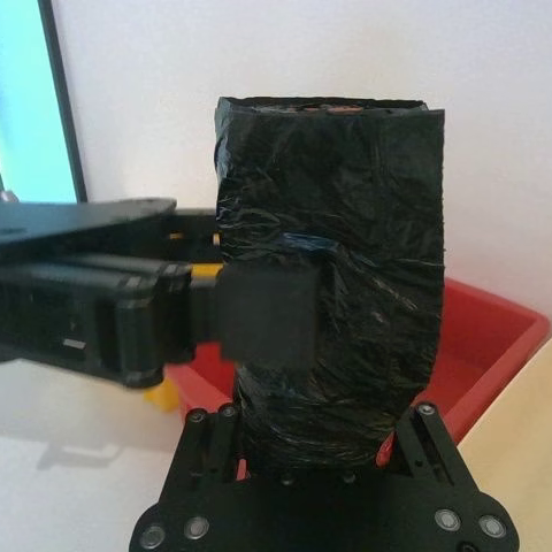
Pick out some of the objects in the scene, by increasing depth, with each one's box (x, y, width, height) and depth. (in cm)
yellow object: [144, 376, 35, 36], 33.7 cm
red plastic bin: [167, 278, 383, 165], 37.3 cm

